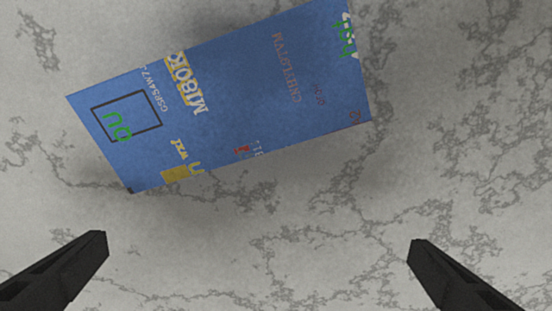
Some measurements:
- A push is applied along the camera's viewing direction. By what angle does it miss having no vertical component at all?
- Approx. 64 deg
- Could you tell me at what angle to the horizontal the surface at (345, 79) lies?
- Approx. 0 deg
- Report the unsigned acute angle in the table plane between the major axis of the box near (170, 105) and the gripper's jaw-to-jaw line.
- Approx. 22 deg
